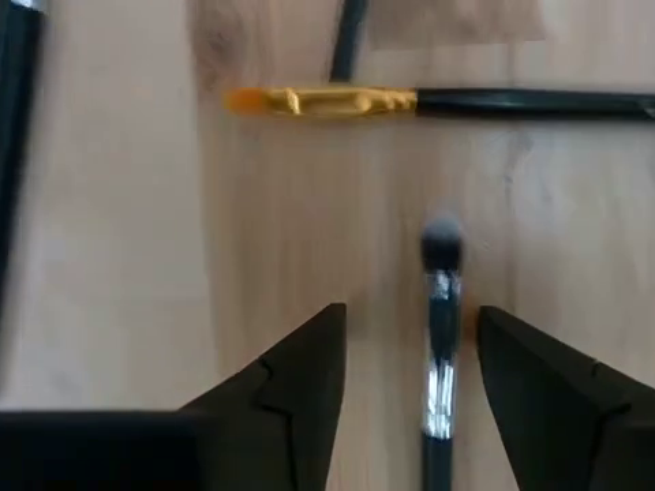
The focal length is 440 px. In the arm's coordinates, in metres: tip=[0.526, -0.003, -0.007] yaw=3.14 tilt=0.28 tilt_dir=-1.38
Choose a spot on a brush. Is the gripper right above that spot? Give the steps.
Brush: at (442, 236)
Spot straight below the gripper: (414, 322)
Error right in the image ≈ 0.007 m
Error up in the image ≈ 0.021 m
Image right, in the arm's axes = (cos(yaw), sin(yaw)) = (cos(3.14), sin(3.14)) = (-1.000, 0.002)
Image up, in the arm's axes = (-sin(yaw), cos(yaw)) = (-0.002, -1.000)
Move = error right · image right + error up · image up = 0.007 · (-1.000, 0.002) + 0.021 · (-0.002, -1.000) = (-0.007, -0.021) m
Target = tip + move = (0.526, -0.003) + (-0.007, -0.021) = (0.519, -0.024) m
Distance to move = √((-0.007)² + (-0.021)²) = 0.022 m
Lined up (within 0.02 m)? 0.022 ≥ 0.02, so no
